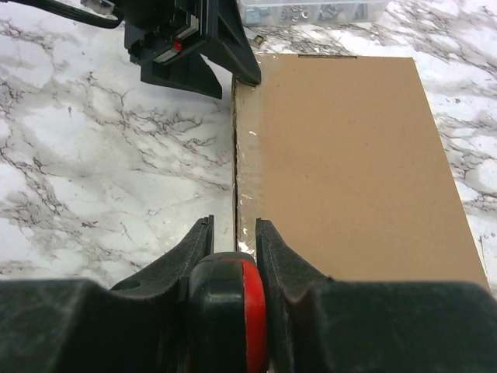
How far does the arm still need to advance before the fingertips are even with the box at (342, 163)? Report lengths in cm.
9.6 cm more.
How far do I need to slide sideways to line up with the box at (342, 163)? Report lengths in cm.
Roughly 8.2 cm to the right.
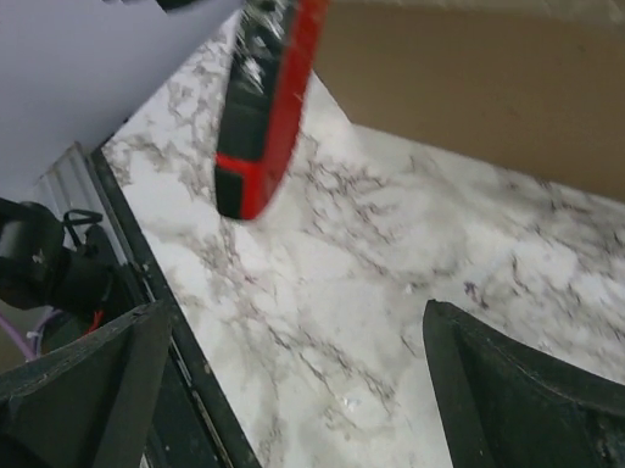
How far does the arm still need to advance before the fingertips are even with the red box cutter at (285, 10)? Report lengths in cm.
5.8 cm more.
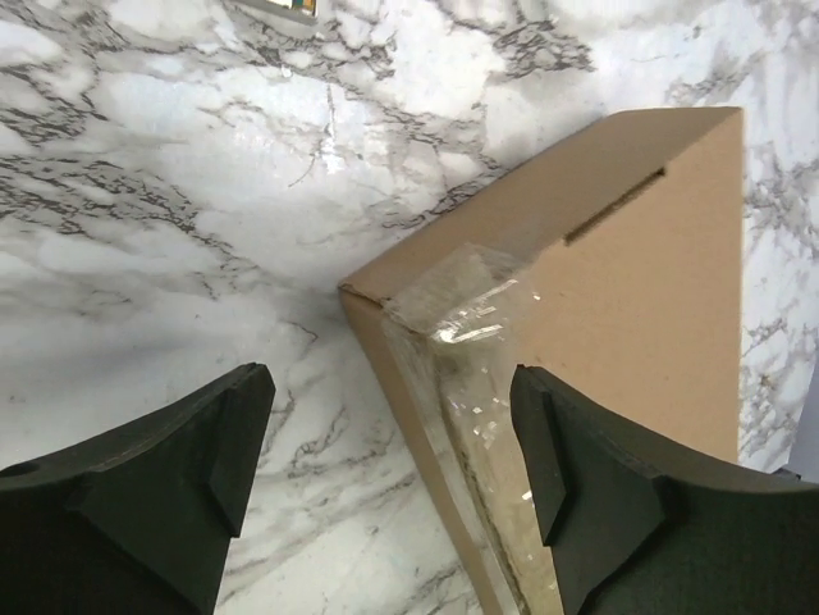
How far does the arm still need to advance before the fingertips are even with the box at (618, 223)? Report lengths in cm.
6.0 cm more.
